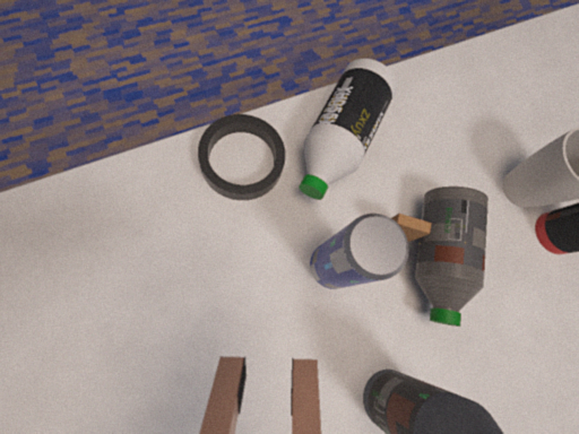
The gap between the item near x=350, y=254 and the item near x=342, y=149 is 0.044 meters.
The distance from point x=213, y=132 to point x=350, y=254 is 0.220 meters.
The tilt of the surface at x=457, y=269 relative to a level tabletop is 19 deg.
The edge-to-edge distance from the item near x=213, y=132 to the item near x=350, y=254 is 0.086 meters.
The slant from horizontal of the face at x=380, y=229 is 0 deg.
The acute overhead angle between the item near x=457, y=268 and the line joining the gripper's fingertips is 79 deg.
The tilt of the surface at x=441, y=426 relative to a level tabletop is 66 deg.
